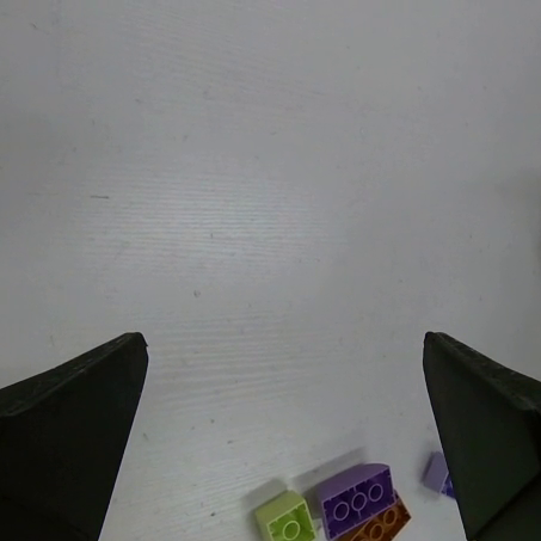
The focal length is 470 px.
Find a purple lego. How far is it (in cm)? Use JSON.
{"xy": [361, 491], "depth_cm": 34.9}
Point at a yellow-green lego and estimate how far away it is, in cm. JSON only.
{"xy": [284, 518], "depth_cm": 31.7}
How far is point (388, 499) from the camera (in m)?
0.357
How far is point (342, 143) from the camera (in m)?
0.361
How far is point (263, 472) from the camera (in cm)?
32.8
